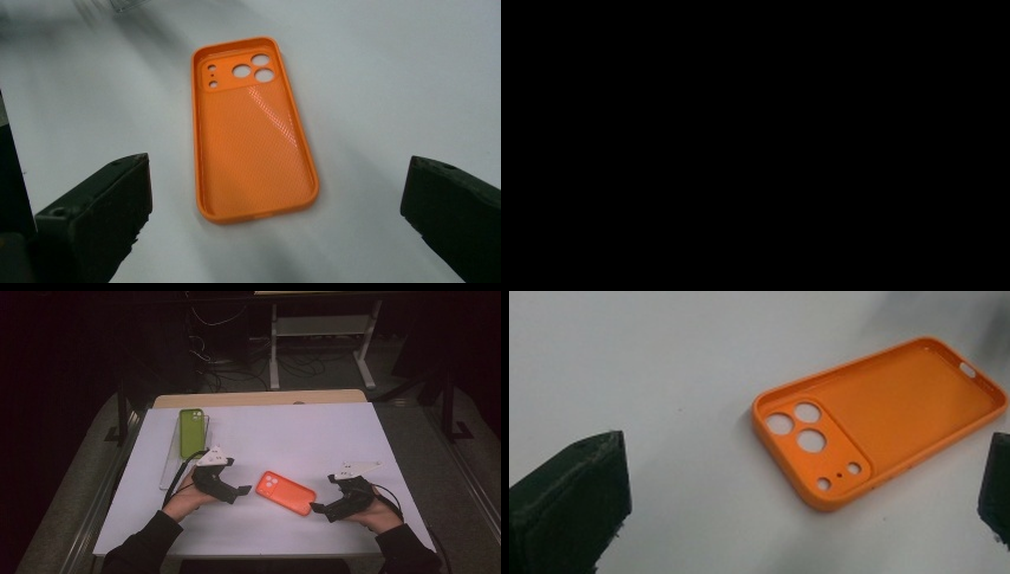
distance camera the point at (930, 293)
[inches] 11.9in.
Let me know how far beyond the case seen at (877, 416) the point at (802, 330) sits along the viewing direction. [inches] 1.9in.
the point at (693, 347) vs the point at (769, 492), which is further away The point at (693, 347).
Estimate the camera's range to the point at (809, 539). [inches] 6.6in.
